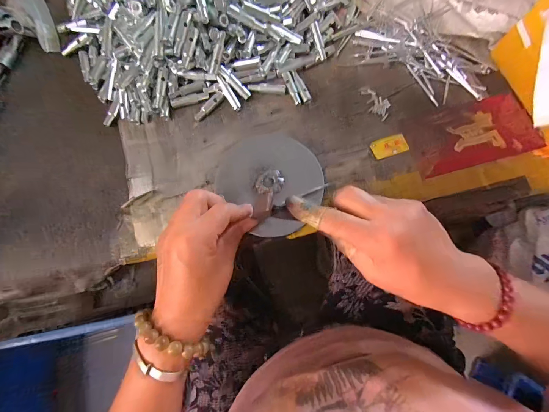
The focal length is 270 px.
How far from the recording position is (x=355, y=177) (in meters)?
0.330

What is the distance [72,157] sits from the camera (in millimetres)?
343

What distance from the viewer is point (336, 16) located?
0.393 meters

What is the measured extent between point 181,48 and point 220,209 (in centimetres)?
21.8

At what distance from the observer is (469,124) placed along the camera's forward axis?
34.4 cm

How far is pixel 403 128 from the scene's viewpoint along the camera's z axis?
13.84 inches

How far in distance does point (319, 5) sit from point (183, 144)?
11.03 inches

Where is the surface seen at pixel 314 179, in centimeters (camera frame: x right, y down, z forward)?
(4.7, -3.1, 31.9)

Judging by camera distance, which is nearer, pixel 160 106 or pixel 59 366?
pixel 160 106

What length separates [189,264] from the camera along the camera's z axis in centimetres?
23.2

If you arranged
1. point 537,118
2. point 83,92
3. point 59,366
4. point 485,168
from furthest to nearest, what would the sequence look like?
point 59,366, point 83,92, point 485,168, point 537,118

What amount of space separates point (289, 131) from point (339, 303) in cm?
30.6

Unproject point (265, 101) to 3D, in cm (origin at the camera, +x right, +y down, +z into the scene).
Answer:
(-1.2, -14.0, 35.8)

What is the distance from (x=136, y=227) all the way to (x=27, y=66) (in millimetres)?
299

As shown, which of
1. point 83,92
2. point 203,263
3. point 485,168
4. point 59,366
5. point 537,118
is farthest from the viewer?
point 59,366

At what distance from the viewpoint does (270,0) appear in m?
0.361

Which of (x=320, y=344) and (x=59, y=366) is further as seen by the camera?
(x=59, y=366)

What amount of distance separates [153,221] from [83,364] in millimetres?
490

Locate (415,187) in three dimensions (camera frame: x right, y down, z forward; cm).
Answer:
(17.3, -2.2, 32.9)

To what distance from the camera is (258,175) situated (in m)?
0.319

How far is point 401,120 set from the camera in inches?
13.92

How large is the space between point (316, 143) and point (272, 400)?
29.3cm

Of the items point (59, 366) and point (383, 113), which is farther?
point (59, 366)
